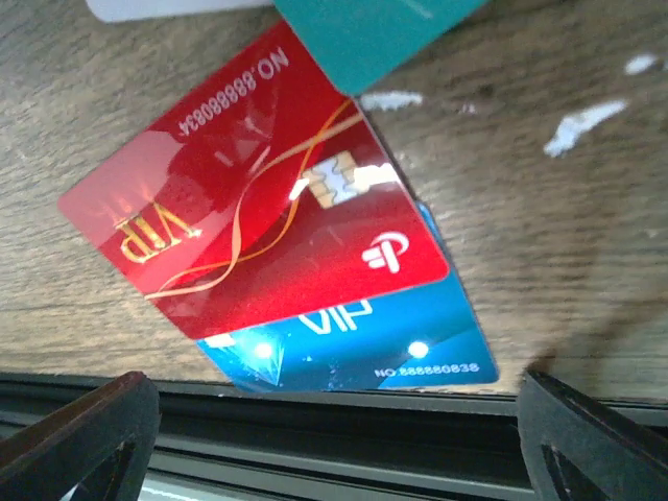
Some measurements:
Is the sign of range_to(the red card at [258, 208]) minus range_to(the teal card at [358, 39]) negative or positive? positive
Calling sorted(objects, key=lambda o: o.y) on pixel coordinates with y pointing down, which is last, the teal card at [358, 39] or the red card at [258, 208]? the red card
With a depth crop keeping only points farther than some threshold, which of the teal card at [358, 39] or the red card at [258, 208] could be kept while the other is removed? the red card
